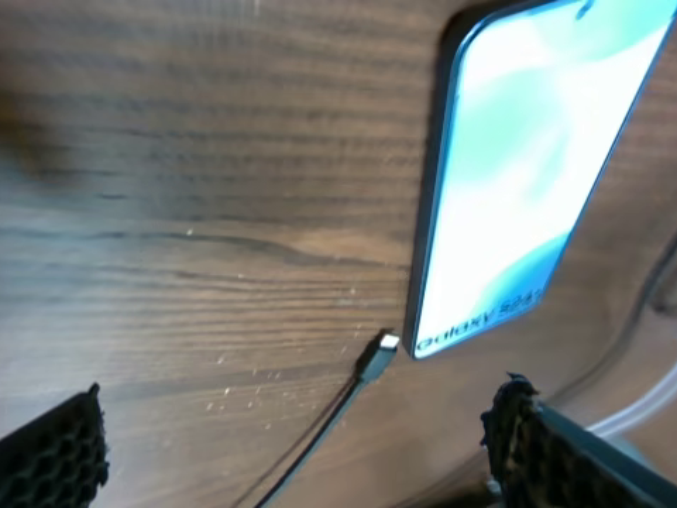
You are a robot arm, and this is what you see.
the phone at x=545, y=62 fingertip range ... 11.5cm
